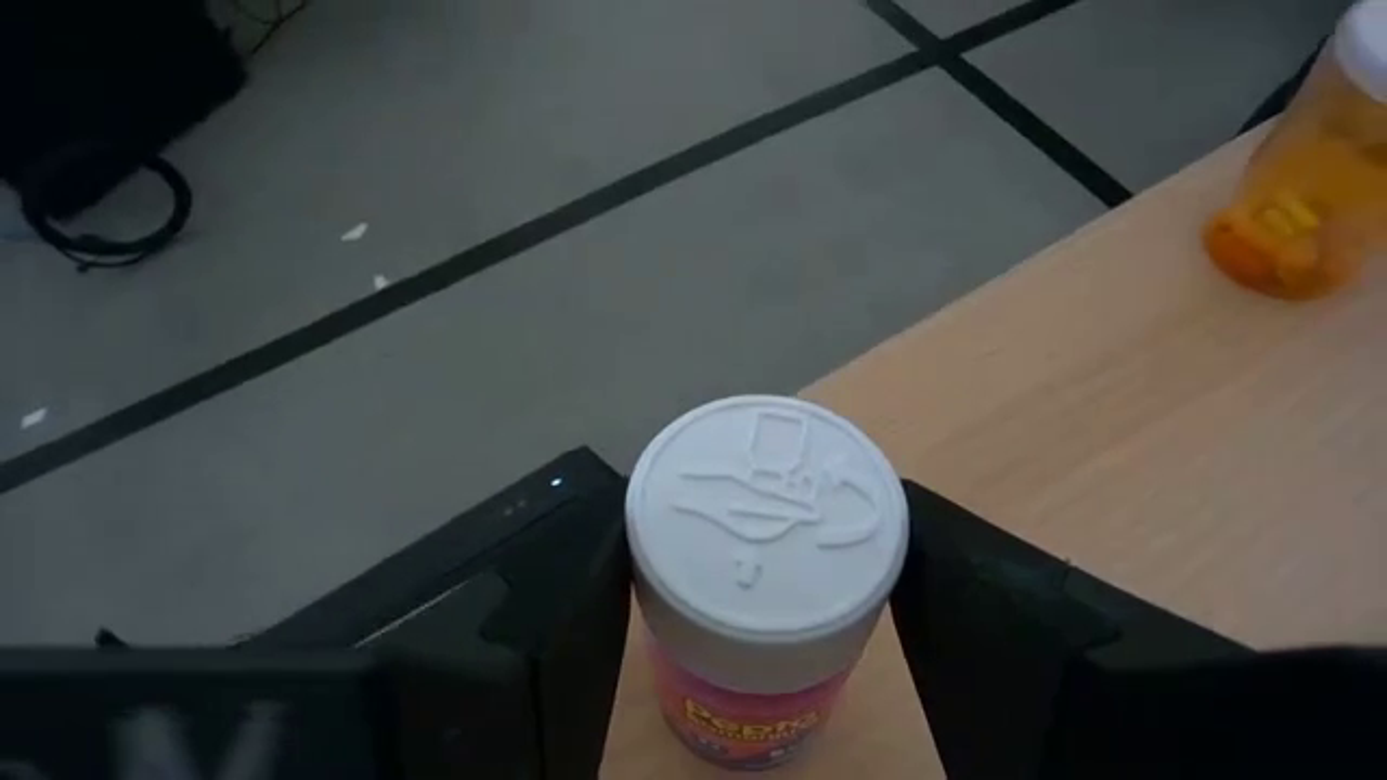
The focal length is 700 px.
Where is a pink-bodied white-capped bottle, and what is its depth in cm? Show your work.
Location: (763, 568)
Edges: (637, 599), (905, 558)
Apparent span = √((905 - 637)² + (599 - 558)²) = 271 px
True span ≈ 3.5 cm
Depth = focal length × true span / apparent span = 700 × 3.5 / 271 = 9.0 cm
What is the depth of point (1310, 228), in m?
0.18
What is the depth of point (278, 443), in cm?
133.3
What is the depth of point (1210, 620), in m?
0.15
